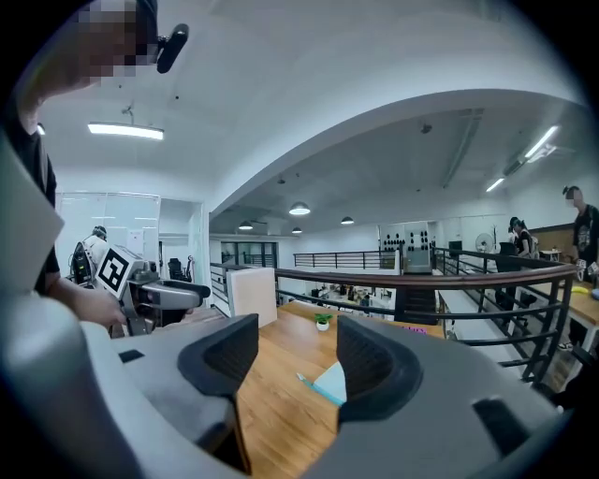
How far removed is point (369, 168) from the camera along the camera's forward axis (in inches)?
137.86

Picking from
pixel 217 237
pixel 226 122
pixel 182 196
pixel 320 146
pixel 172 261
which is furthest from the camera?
pixel 217 237

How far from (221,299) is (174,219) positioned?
3.441 m

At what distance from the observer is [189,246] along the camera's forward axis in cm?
449.0

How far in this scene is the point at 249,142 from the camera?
1.776 metres

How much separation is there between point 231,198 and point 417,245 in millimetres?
7889

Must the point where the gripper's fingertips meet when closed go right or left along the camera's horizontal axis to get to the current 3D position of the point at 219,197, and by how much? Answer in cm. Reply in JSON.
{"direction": "left", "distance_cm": 155.6}

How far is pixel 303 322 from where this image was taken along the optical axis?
30.05 inches

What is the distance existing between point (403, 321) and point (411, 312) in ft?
0.243

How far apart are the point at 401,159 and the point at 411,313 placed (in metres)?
4.025

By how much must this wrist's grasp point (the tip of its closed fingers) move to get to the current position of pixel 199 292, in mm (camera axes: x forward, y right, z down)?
(108, -170, 32)

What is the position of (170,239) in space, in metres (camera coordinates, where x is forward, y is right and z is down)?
(4.023, -4.577, -0.195)

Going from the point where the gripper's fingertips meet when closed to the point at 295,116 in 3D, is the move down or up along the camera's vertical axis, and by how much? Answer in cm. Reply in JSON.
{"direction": "up", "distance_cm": 141.2}

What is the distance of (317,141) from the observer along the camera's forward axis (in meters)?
1.094

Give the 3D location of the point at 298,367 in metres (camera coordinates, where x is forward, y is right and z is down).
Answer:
(0.420, -0.005, 0.447)

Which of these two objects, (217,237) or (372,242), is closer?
(217,237)

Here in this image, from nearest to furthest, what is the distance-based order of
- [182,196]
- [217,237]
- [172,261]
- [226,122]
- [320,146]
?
[320,146] → [226,122] → [182,196] → [172,261] → [217,237]

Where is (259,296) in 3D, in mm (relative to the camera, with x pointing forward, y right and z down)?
(724, -214, 279)

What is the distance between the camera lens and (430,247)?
533.2 cm

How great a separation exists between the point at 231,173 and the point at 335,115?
1949 mm

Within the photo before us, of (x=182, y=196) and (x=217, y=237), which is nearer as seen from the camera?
(x=182, y=196)

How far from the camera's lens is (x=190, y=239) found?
4.257 meters

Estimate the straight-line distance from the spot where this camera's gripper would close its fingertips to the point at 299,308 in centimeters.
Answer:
94.8

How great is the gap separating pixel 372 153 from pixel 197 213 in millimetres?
4482

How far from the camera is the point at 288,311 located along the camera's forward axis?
0.920m

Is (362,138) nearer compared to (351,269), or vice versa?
(362,138)

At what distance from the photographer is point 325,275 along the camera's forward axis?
1070 millimetres
